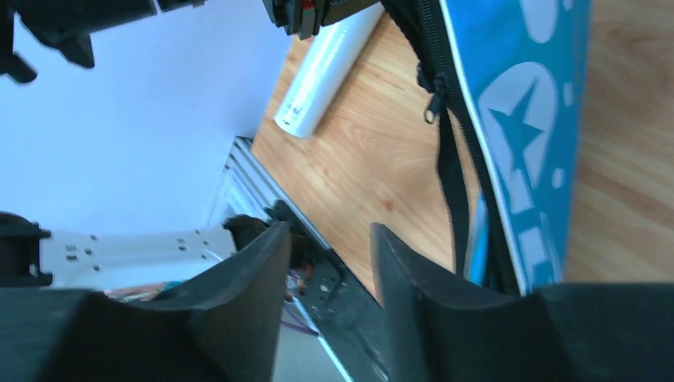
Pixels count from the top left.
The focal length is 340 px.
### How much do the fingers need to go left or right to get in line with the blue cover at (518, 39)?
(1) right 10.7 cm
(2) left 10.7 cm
1

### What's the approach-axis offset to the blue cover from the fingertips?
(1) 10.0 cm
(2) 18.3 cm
1

